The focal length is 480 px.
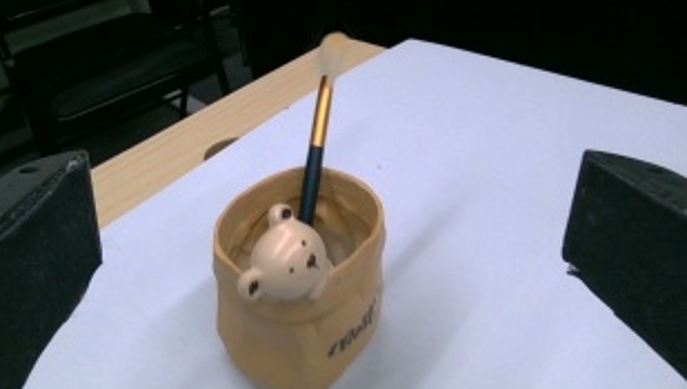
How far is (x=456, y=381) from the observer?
0.238m

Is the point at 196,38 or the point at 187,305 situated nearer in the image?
the point at 187,305

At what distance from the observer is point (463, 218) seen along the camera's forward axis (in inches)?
12.62

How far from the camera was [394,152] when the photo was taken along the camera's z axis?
14.78 inches

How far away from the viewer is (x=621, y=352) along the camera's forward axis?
250mm

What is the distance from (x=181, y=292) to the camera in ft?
0.910

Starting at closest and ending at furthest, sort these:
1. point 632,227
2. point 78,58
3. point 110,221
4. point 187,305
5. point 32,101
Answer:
point 632,227
point 187,305
point 110,221
point 32,101
point 78,58

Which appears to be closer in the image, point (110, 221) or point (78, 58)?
point (110, 221)

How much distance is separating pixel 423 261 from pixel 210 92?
1.582m

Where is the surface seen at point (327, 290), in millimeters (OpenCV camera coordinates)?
(-6, 37, 189)

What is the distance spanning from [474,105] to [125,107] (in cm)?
78.7

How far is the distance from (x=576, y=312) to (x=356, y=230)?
12.6 cm

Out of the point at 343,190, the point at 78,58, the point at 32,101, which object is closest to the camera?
the point at 343,190

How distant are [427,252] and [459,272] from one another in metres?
0.022

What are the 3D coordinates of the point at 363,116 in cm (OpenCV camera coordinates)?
(1.6, -6.7, 41.4)

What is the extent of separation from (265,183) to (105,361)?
0.127m

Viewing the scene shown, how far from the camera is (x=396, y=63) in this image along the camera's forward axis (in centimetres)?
48.9

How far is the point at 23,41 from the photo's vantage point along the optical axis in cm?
121.8

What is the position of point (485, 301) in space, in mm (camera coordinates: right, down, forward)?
(76, 57, 273)

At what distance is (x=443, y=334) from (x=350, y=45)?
0.399 metres

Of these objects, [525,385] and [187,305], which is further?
[187,305]

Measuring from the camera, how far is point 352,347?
226 mm

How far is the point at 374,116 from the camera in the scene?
414 millimetres
